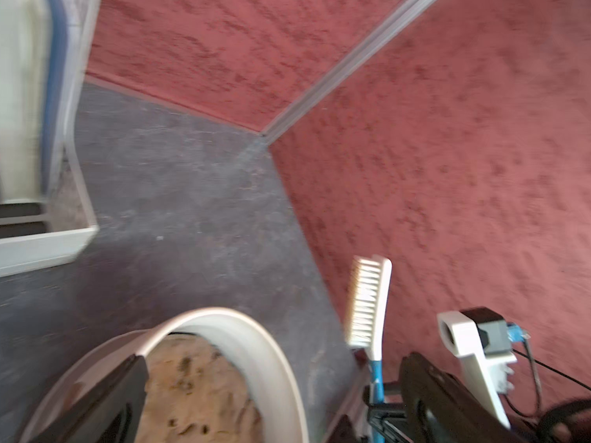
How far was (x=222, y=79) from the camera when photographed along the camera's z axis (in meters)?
0.610

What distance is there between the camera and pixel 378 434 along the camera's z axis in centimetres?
27.9

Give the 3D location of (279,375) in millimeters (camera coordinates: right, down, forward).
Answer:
(-19, 156, 288)

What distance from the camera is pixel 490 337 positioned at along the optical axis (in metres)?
0.250

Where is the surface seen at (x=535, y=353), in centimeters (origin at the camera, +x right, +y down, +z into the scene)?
(50.5, 26.2, 60.7)

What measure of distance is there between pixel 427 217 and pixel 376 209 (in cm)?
12.6

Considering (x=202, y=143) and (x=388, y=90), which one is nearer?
(x=202, y=143)

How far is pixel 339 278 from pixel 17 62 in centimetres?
77.7

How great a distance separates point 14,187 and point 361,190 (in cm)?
70.9

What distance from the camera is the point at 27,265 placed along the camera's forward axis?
0.256 m

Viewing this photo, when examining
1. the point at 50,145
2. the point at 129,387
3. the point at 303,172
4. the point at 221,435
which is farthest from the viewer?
the point at 303,172

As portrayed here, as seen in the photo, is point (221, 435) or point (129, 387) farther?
point (221, 435)

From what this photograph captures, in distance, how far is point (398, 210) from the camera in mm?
724

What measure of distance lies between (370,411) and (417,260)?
50.6cm

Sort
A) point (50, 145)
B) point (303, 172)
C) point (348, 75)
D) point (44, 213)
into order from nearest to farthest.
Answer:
1. point (50, 145)
2. point (44, 213)
3. point (348, 75)
4. point (303, 172)

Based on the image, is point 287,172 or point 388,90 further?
point 287,172

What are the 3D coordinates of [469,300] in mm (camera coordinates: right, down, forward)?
(406, 173, 660)

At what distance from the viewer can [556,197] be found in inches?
22.66

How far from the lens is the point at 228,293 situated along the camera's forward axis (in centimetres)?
48.3

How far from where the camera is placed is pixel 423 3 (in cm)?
65.5

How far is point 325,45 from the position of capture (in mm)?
669

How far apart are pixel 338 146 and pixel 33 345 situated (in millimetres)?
749
